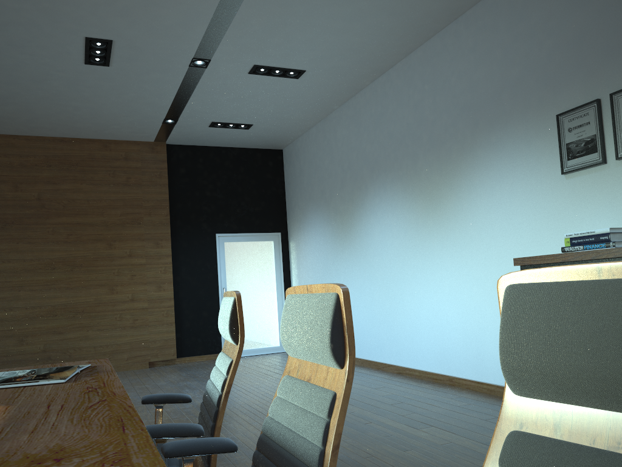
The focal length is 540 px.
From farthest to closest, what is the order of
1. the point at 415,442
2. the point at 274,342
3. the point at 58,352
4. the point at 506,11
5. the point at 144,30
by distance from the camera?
the point at 274,342, the point at 58,352, the point at 144,30, the point at 506,11, the point at 415,442

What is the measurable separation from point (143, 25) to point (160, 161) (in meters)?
3.99

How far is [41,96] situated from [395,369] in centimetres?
557

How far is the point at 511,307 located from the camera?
0.88m

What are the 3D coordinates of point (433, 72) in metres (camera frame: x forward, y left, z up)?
(5.78, -1.32, 1.99)

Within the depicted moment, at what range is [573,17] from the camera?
4.16 meters

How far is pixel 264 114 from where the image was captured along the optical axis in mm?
7926

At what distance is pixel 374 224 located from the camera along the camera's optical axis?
704cm

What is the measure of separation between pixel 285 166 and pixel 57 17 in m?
5.35

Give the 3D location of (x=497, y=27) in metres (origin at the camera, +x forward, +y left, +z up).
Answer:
(4.90, -1.70, 2.10)

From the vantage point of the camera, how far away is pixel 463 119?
17.6ft

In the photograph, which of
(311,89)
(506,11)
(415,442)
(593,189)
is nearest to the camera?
(415,442)

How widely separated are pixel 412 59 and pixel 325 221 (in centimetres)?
297

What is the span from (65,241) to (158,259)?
143cm

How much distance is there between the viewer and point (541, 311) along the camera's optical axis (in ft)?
2.73

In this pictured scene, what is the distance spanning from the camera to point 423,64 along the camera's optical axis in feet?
19.5

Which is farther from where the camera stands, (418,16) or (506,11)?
(418,16)

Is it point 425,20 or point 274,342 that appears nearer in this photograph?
point 425,20

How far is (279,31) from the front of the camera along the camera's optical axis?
214 inches

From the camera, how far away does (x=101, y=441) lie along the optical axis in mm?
1216

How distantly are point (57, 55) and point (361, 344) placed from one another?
5068 mm

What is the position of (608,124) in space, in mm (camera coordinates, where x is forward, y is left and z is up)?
(3917, -2169, 975)

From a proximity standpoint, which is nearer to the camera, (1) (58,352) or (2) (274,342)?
(1) (58,352)
